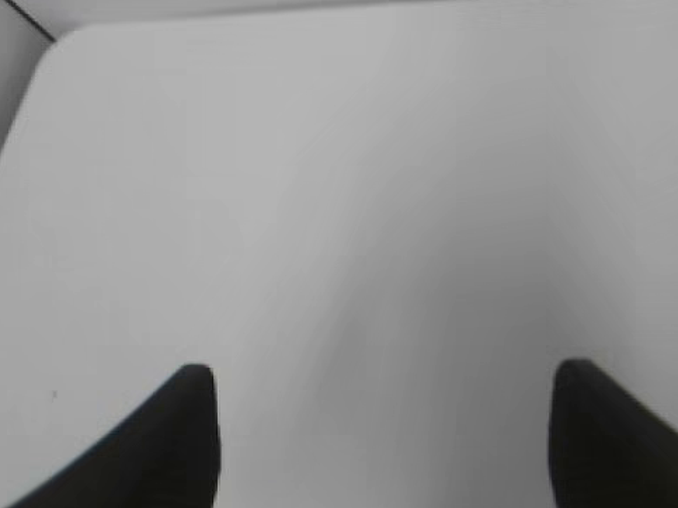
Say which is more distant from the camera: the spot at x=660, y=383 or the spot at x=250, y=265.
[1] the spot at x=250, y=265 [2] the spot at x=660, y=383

1

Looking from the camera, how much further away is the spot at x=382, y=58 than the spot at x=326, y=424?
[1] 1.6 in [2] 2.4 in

2

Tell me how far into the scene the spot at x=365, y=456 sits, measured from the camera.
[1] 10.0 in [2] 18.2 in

1

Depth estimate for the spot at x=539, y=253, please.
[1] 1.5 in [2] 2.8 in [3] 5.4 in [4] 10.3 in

4

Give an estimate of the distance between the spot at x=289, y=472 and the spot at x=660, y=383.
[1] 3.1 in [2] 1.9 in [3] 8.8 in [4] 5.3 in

4

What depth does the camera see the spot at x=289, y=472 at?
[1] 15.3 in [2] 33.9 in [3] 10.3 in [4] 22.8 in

3

